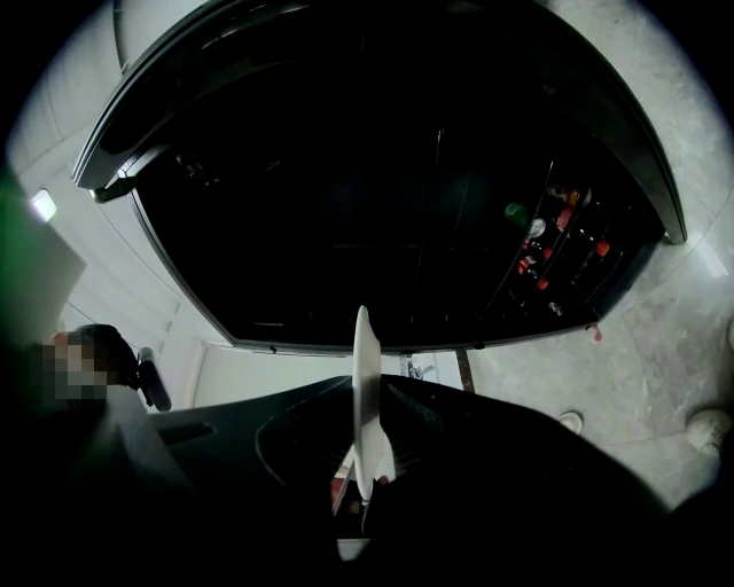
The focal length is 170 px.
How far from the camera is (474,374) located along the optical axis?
113.0 centimetres

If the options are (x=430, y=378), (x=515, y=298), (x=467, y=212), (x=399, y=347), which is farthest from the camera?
(x=430, y=378)

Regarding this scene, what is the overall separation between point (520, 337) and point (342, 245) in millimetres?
495

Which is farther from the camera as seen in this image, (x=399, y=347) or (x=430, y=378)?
(x=430, y=378)

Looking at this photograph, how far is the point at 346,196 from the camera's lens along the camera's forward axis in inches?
15.61

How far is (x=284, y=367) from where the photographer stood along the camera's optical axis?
1.396m

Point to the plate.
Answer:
[362,407]

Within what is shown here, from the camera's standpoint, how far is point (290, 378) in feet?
4.408

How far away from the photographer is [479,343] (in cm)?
29.2

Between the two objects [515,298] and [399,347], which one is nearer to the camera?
[399,347]

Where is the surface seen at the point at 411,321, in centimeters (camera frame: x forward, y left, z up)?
(31.9, -7.4, -5.4)

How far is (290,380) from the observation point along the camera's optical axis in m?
1.338

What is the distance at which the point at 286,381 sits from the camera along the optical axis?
4.360 ft

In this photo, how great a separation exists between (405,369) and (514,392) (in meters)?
0.882

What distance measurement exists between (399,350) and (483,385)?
1.158m

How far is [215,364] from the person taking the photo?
1332 millimetres

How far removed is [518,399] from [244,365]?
2103mm

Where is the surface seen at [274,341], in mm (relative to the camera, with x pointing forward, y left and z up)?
(287, 176, -88)
